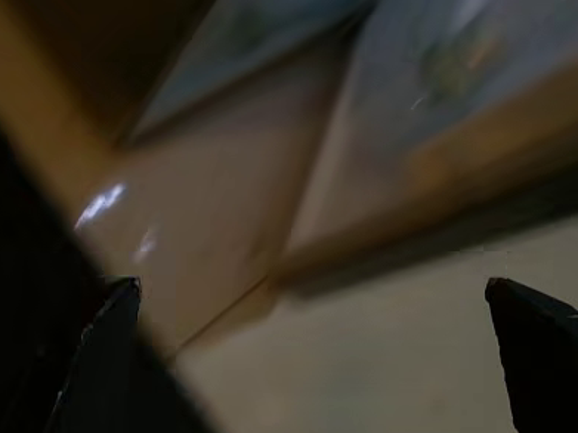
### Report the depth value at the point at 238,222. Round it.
The point at 238,222 sits about 87 cm away.

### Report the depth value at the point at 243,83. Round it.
The point at 243,83 sits about 88 cm away.

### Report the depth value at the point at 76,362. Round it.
The point at 76,362 sits about 8 cm away.

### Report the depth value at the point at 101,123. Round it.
The point at 101,123 sits about 85 cm away.

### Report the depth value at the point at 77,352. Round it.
The point at 77,352 sits about 8 cm away.

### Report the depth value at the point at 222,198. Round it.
The point at 222,198 sits about 87 cm away.

